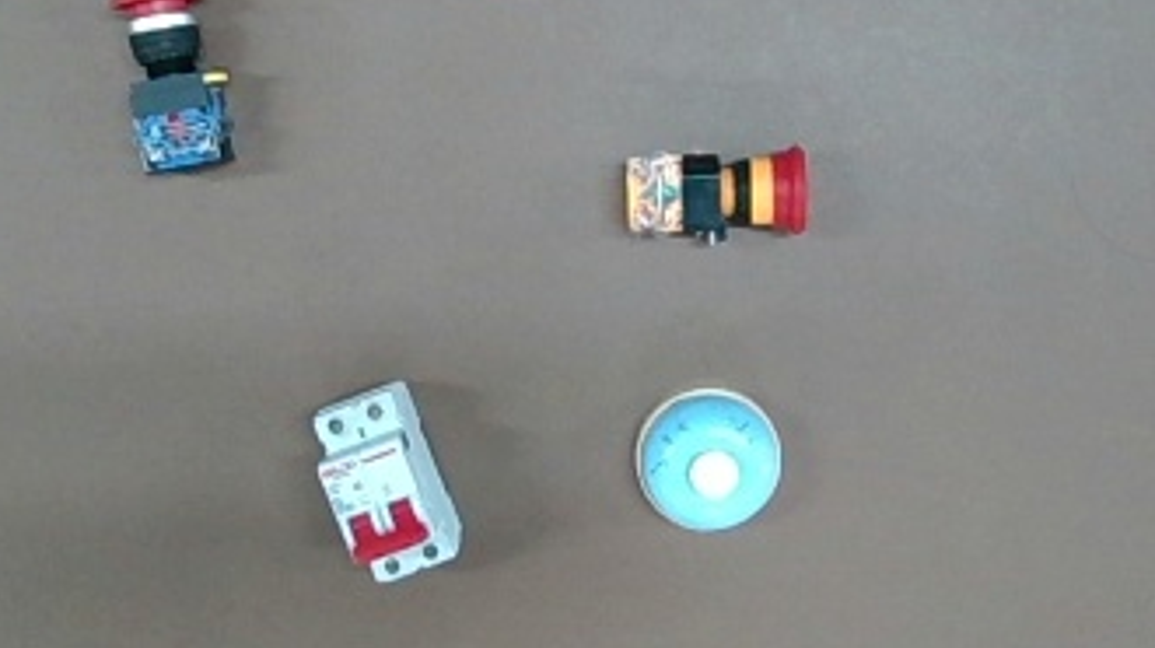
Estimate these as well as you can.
Input: Looking at the picture, what's the actual width of the white circuit breaker?
Output: 4 centimeters
Input: How long is the white circuit breaker, as best you can tell?
Output: 8 centimeters
Input: Work out how far the white circuit breaker is from the camera's viewpoint.
Output: 55 centimeters
